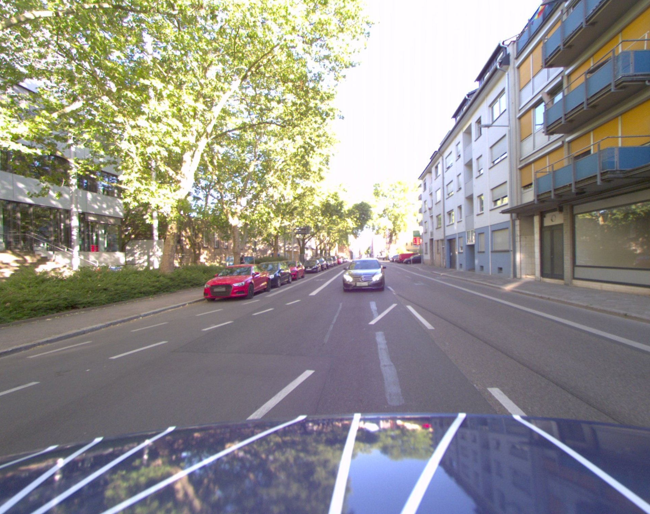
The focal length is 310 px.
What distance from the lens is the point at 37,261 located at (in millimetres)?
17824

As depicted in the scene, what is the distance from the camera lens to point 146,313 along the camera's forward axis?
10.8m

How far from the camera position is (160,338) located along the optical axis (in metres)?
7.55

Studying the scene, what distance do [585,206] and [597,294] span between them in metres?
3.39

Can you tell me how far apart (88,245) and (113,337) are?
23.3 m

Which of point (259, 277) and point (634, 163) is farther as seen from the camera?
point (259, 277)

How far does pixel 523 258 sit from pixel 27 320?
1976 cm

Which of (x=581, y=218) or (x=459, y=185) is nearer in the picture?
(x=581, y=218)

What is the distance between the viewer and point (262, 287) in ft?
47.3

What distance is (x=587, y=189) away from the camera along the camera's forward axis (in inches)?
361

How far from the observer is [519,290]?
491 inches

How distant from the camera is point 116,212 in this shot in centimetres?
2945

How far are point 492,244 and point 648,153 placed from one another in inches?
468

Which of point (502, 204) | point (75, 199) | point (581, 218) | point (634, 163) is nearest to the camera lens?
point (634, 163)

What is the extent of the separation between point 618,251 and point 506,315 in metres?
8.06

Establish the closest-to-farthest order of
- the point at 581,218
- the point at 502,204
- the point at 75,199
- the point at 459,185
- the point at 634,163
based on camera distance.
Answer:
1. the point at 634,163
2. the point at 581,218
3. the point at 502,204
4. the point at 75,199
5. the point at 459,185

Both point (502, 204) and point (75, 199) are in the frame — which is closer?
point (502, 204)

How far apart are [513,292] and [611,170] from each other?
575cm

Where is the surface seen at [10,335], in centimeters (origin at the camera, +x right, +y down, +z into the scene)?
(-725, 185, 813)

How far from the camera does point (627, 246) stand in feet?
37.4

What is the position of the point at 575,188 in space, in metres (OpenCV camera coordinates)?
(8.42, -2.30, 9.47)

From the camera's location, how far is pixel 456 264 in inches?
1132

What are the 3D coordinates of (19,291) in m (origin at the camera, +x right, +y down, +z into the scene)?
(-8.69, 1.00, 10.01)
